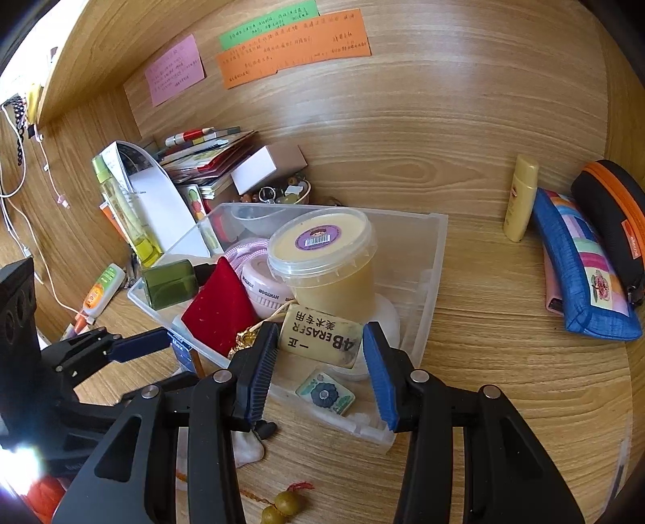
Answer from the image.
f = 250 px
Prompt: How much distance separates the camera from the spot at pixel (481, 352)? Give it in mm.
Response: around 162 mm

Prompt: How far is the spot at pixel (371, 127) to the spot at pixel (390, 66)? Give it in mm.
Response: around 82 mm

Prompt: the spot at pixel (301, 274) or the spot at pixel (472, 337) nearer to camera
Response: the spot at pixel (301, 274)

Prompt: For this image, is the camera closer to the spot at pixel (371, 127) or not, when compared with the spot at pixel (402, 471)? Write 1 for yes and 0 for no.
Response: 0

Prompt: From this vantage point, how far off is the spot at pixel (186, 176)? Give it in mm.
Response: around 270 mm

Prompt: What's the range from the camera to the spot at pixel (390, 66)? Give it in mm.
Response: around 199 mm

